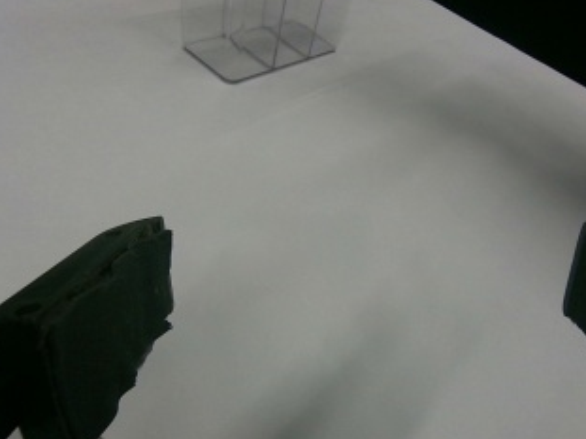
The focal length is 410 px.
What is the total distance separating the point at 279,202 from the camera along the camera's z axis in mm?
236

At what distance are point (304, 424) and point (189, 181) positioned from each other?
140 millimetres

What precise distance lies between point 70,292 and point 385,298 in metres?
0.17

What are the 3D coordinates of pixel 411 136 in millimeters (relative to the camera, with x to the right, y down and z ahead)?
(91, -63, 306)

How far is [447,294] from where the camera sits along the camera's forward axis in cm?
21.6

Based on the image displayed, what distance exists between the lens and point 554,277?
239mm

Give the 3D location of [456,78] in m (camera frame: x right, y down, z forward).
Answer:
(0.161, -0.139, 0.388)

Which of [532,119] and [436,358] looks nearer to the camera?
[436,358]

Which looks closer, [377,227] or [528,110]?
[377,227]

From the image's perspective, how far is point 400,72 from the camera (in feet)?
1.22

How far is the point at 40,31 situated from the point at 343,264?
26.7cm

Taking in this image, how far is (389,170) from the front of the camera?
27.6 centimetres

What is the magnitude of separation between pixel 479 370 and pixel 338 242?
0.314 feet

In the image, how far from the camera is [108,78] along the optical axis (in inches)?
11.03

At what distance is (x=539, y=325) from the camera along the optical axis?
0.701ft

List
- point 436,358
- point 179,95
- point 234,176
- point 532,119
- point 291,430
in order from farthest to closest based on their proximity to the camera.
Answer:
point 532,119, point 179,95, point 234,176, point 436,358, point 291,430

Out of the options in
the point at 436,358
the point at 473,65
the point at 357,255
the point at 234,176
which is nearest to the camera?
the point at 436,358

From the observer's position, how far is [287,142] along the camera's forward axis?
273 millimetres

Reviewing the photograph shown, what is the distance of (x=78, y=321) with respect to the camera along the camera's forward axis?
0.208 ft

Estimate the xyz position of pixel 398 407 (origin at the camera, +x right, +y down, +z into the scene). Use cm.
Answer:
(4.5, 8.1, 17.2)

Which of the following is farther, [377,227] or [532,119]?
[532,119]

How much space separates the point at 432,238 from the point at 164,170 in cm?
16.0

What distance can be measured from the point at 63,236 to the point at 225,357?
0.311 feet
